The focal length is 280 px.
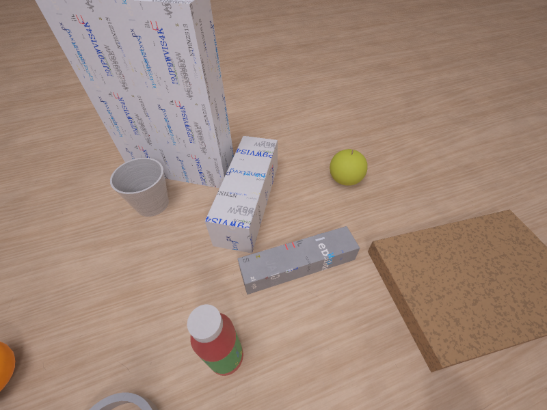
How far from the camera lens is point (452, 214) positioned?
50.4 cm

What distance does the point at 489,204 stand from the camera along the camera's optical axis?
51.7cm

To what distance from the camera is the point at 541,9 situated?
3.804 feet

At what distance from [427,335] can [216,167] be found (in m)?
0.40

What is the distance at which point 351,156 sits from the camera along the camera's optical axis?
507 mm

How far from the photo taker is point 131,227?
0.49m

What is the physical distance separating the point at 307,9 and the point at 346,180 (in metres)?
1.02

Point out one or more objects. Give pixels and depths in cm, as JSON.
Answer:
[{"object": "bottle", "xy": [215, 339], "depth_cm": 26.2}, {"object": "box", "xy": [467, 286], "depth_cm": 38.5}]

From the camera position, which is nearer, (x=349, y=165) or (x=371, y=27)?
(x=349, y=165)

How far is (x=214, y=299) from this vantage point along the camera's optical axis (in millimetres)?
410

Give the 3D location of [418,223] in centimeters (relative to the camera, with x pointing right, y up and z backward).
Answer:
(25.0, -3.2, -49.1)

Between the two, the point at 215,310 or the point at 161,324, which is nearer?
the point at 215,310

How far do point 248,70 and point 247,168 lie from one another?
50.3 cm

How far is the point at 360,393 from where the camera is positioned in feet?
1.11

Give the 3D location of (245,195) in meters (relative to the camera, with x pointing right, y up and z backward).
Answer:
(-0.043, 0.014, -0.442)

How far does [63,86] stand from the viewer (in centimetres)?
80.2

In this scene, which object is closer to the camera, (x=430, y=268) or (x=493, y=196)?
(x=430, y=268)

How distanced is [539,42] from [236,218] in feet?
4.04
